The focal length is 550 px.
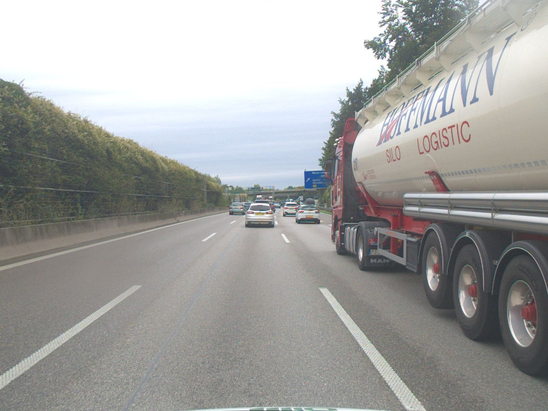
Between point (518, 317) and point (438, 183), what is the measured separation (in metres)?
3.21

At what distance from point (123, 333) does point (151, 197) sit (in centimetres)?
3035

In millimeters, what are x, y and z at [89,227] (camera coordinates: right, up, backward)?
(-7066, -807, -21098)

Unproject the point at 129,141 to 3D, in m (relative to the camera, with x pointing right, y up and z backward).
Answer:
(-7.98, 3.35, -30.41)

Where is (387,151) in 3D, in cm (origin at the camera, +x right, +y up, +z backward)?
(217, 98, -1062)

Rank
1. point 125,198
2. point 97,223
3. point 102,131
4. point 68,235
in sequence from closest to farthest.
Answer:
point 68,235 → point 97,223 → point 102,131 → point 125,198

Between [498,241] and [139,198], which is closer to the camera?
[498,241]

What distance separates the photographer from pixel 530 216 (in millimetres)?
5224

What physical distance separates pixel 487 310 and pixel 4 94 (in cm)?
1438

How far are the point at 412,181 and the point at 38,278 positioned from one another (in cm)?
740

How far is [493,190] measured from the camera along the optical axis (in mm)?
6082

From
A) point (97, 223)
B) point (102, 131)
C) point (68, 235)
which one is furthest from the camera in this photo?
point (102, 131)

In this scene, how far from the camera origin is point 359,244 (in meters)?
13.5

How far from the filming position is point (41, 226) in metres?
16.5

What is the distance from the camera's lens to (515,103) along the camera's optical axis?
538 centimetres

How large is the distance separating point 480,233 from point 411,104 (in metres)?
3.25

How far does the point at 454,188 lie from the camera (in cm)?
789

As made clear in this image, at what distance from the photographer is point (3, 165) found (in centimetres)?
1537

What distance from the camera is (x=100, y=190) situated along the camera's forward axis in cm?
2381

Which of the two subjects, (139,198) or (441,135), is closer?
(441,135)

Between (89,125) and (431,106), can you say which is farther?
(89,125)

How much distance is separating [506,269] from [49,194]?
16731 mm

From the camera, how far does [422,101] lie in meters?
8.64
